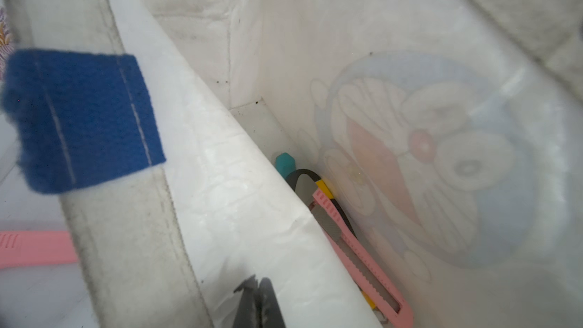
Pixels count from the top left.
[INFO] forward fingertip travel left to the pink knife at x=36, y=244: 0.10 m
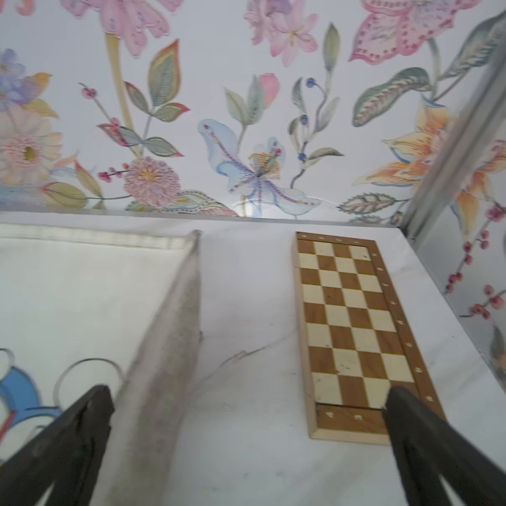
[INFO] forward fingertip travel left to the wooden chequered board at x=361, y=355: 0.15 m
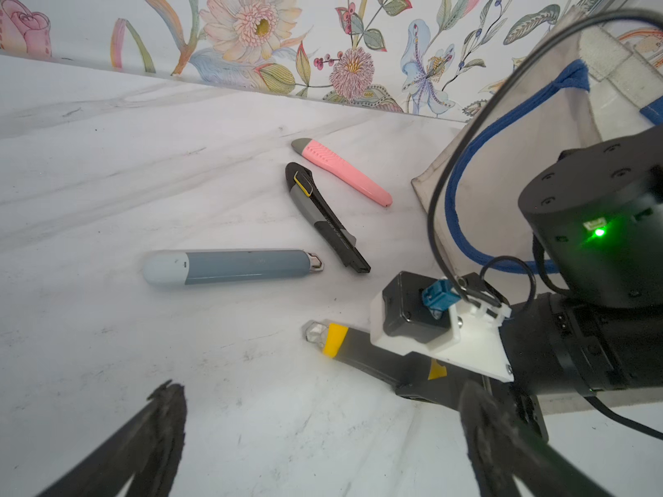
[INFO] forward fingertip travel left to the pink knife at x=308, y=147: 0.33 m
